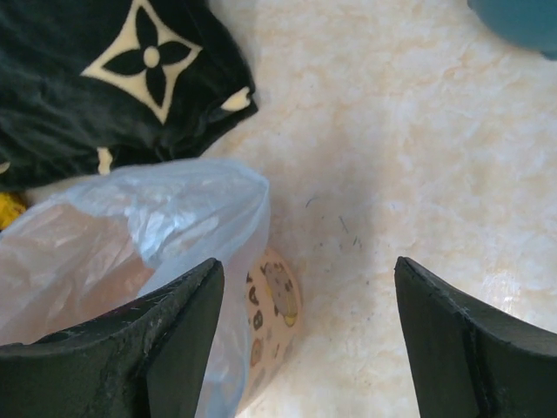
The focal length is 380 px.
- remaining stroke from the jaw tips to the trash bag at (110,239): 5.2 inches.
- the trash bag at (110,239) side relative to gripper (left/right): Left.
